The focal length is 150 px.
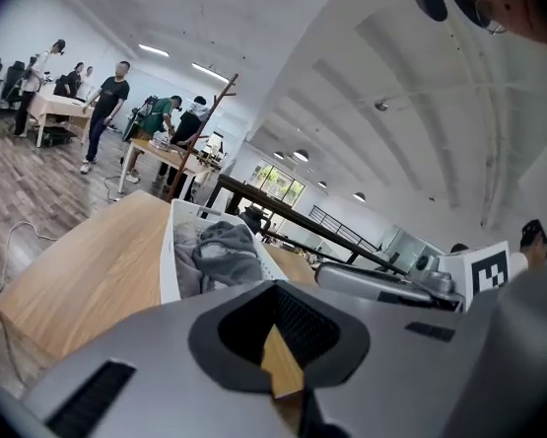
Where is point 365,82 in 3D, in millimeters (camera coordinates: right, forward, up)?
(1842, 1977, 2678)

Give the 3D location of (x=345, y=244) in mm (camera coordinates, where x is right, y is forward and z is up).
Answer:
(680, 1326, -244)

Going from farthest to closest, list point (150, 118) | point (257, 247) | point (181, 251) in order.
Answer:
point (150, 118), point (257, 247), point (181, 251)

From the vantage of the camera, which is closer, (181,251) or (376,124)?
(181,251)

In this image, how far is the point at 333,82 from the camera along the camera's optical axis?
8.079 feet

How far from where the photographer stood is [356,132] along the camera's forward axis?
369.9 centimetres

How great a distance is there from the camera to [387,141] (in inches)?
128.24

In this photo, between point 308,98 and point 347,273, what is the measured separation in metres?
4.813

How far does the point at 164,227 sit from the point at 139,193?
311 millimetres

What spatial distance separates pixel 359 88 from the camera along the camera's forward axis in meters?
2.234

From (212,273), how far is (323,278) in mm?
238

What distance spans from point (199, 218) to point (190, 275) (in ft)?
0.755

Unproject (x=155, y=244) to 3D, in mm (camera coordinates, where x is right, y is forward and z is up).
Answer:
(-425, 452, -97)

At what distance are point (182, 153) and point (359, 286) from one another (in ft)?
8.958

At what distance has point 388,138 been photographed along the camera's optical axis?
3.134 meters

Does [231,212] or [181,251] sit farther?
[231,212]

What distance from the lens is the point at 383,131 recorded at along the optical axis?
3019 millimetres

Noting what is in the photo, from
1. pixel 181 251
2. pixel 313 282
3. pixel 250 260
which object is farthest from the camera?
pixel 313 282

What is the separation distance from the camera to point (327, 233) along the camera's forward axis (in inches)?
47.35

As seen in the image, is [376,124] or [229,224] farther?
[376,124]

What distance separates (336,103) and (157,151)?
4110mm

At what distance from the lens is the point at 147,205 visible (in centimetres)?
59.9

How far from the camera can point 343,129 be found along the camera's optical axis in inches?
153.85
